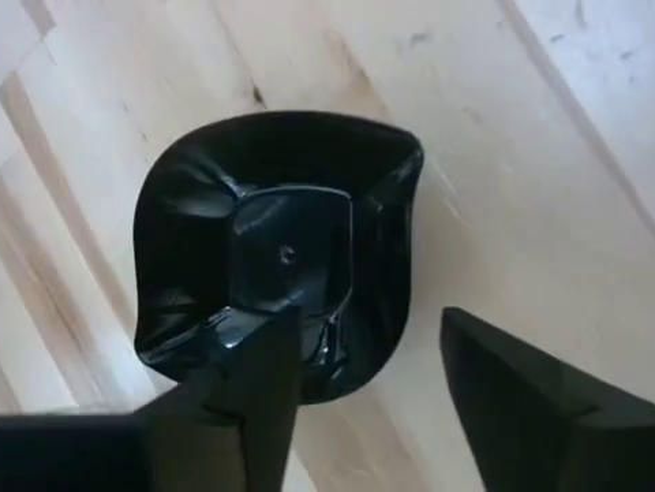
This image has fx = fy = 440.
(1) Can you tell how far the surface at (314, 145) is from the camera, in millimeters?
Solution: 116 millimeters
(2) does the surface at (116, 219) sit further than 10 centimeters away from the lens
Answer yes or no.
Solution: Yes
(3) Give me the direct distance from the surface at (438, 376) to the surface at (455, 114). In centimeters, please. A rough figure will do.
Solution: 9 centimeters
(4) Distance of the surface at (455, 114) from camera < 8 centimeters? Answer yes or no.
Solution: No
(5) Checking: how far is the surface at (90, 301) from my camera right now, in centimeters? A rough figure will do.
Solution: 20 centimeters
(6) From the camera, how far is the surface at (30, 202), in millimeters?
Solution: 199 millimeters
